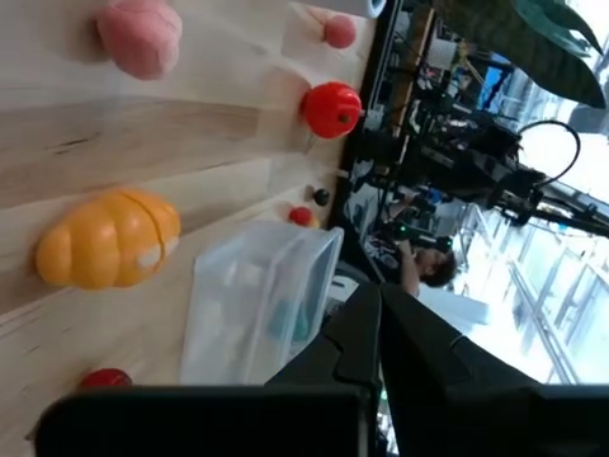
**Where does the orange toy pumpkin at [107, 246] sit, left or right, with respect to the gripper?
1) left
2) right**
1

**How far is it, along the gripper's heading, from the fingertips to the orange toy pumpkin at [107, 246]?
1) 0.030 metres
2) 0.062 metres**
2

